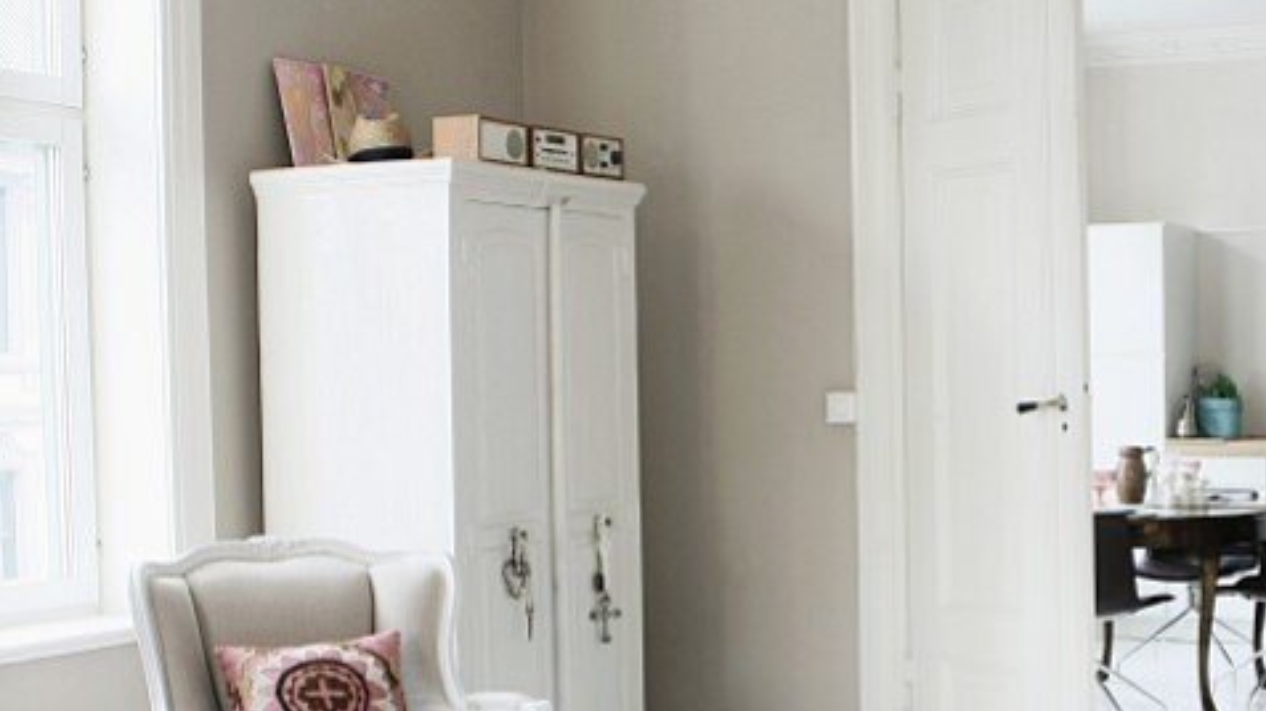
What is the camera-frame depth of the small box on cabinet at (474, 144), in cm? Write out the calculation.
Edge pixels: (431, 134), (529, 143)
True span parallel to the image plane: about 23.2 cm
Apparent span = sqrt((529 - 431)^2 + (143 - 134)^2) = 98 px
Focal length: about 1970 px
Depth = focal length * true span / apparent span = 1970 * 23.2 / 98 = 466.4 cm
